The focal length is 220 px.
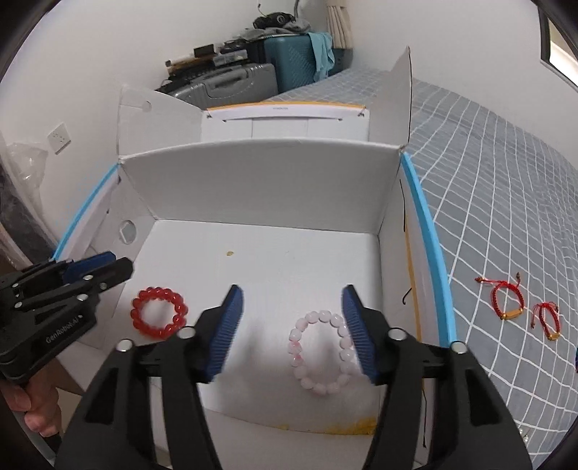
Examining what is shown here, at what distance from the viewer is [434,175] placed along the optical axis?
1.174 ft

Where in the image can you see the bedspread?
[506,181]

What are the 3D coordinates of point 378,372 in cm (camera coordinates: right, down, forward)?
(2.8, 4.6, 6.1)

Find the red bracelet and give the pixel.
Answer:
(159, 313)

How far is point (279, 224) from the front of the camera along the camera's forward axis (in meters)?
0.275

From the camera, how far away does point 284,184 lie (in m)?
0.224

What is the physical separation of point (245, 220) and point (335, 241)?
0.379ft

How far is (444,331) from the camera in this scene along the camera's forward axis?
0.083 m

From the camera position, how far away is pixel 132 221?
0.841 feet

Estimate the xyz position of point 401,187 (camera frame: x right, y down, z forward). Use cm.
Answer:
(9.1, -4.1, 17.2)

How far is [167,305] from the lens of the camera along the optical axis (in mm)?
218

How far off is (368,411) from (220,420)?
133mm

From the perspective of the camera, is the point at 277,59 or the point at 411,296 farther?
the point at 277,59

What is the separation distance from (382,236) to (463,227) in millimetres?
158

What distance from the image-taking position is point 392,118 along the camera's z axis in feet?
0.675

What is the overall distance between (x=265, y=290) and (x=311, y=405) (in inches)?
4.94

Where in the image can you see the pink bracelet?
[323, 353]

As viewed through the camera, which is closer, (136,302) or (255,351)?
(255,351)

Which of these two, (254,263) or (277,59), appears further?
(277,59)

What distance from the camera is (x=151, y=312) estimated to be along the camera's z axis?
21.3 centimetres
